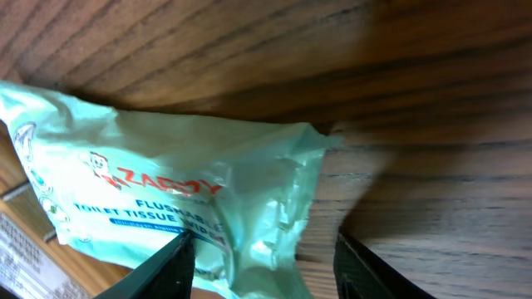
### Say how the jaws should travel, in their own frame, to arrive at the teal packet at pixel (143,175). Answer in cm.
3.9 to the left; 2.7 up; 0.4 forward

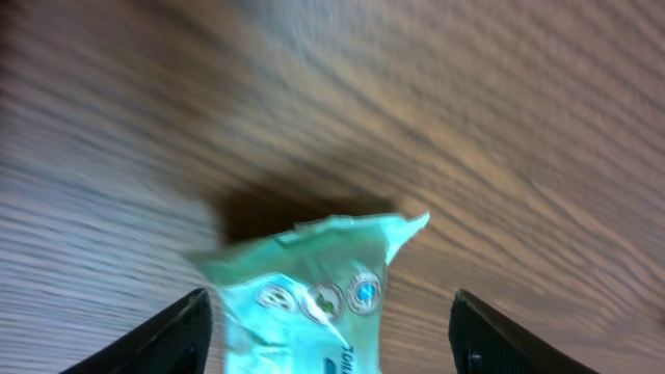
### Say how the jaws should travel, in their own frame, to arrive at the teal packet. Answer in cm.
0.9 to the left; 0.2 up; 0.9 forward

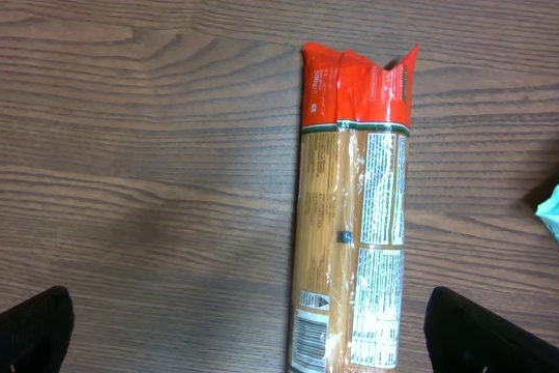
### Say how the jaws should travel, in their own frame, to arrive at the pasta pack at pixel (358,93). Answer in cm.
8.0 to the right; 2.8 up; 16.8 forward

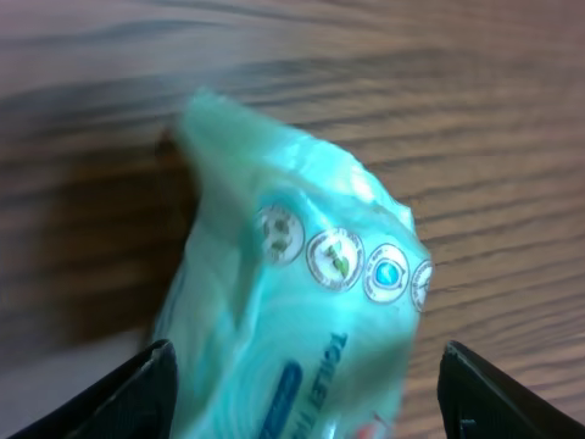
### Say how the jaws should travel, in their own frame, to arrive at the teal packet. Answer in cm.
0.4 to the left; 2.0 up; 0.9 back

